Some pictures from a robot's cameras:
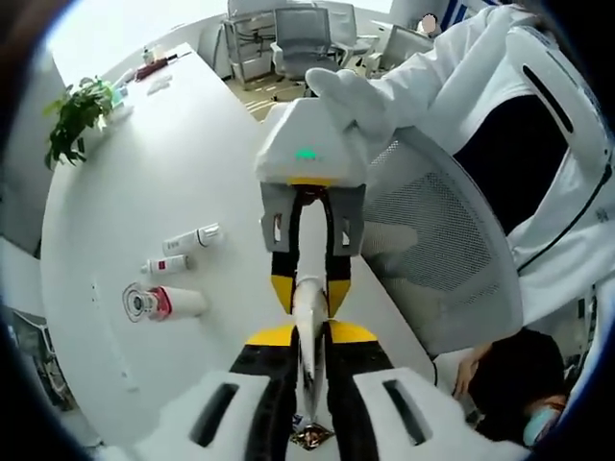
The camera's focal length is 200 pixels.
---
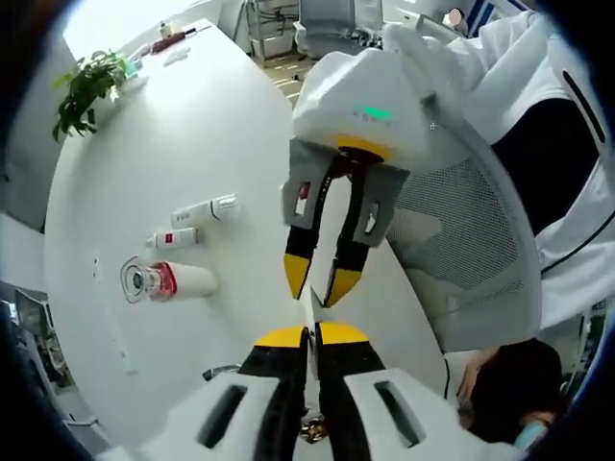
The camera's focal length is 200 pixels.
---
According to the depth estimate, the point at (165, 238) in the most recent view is 27 cm from the camera.
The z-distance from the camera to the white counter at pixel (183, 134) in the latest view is 35 cm.
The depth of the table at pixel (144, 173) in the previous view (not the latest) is 37 cm.
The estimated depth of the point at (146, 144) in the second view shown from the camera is 35 cm.
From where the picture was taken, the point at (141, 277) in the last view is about 13 cm away.
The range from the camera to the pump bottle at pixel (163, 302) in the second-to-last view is 18 cm.
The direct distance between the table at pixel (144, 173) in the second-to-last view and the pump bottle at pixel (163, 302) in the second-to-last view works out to 40 cm.
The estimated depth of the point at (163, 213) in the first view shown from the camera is 34 cm.
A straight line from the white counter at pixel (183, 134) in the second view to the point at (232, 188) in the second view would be 21 cm long.
